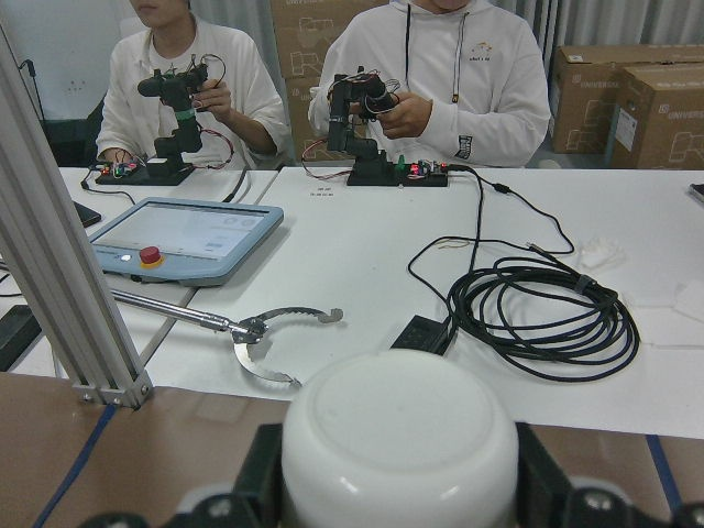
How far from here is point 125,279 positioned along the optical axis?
0.764m

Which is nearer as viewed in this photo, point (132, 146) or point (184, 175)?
point (184, 175)

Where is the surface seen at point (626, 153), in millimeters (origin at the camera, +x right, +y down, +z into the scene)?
(1248, -500, 2362)

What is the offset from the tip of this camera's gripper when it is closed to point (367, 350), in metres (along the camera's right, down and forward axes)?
(0.001, 0.051, 0.469)

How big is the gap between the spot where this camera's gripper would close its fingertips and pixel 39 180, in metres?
0.325

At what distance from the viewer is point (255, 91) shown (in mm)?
1347

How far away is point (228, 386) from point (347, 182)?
1.754 ft

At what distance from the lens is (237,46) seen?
52.45 inches

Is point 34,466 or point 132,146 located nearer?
point 34,466

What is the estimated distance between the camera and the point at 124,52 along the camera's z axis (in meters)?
1.357

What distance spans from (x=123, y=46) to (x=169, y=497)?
4.318 feet

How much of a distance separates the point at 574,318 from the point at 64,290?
53.9 cm

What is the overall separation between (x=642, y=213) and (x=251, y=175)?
2.445 feet

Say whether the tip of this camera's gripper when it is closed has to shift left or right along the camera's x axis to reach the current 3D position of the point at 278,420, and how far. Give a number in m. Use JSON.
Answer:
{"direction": "left", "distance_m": 0.082}

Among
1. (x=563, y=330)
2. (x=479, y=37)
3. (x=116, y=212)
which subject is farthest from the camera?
(x=479, y=37)

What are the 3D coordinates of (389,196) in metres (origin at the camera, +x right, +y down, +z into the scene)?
(0.060, -0.121, 0.958)

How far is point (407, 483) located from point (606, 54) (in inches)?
114.40

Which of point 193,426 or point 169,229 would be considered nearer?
point 193,426

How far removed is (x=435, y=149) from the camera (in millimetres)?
1206

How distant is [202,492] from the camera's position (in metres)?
0.406

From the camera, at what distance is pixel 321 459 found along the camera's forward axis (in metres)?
0.116

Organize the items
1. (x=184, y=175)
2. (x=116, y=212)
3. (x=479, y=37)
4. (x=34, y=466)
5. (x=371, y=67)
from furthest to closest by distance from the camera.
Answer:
(x=371, y=67)
(x=479, y=37)
(x=184, y=175)
(x=116, y=212)
(x=34, y=466)

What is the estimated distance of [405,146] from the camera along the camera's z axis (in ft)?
3.950

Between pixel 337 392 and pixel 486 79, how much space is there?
119.5 cm

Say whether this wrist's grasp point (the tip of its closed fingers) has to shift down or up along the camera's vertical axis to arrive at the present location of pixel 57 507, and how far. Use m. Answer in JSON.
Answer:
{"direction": "down", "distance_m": 0.137}

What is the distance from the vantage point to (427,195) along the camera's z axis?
94.7 cm

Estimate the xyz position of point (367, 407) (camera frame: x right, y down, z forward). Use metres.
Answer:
(0.002, 0.037, 0.129)
